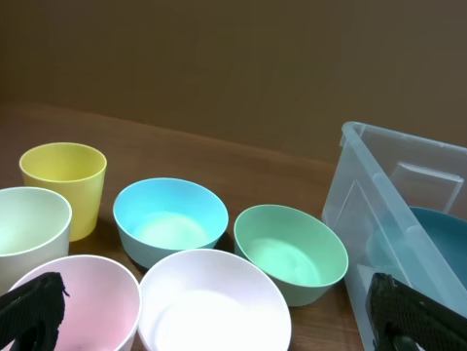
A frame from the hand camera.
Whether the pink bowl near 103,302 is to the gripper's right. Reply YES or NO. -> NO
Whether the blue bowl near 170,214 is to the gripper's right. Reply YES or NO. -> NO
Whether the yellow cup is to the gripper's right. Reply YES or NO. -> NO
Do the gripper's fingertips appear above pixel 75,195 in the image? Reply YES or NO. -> NO
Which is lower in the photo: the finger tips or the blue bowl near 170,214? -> the finger tips
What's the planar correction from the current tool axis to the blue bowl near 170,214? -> 58 millimeters to the left; 140 millimeters down
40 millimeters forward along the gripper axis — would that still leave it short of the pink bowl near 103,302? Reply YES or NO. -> YES
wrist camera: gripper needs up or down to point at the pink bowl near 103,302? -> down
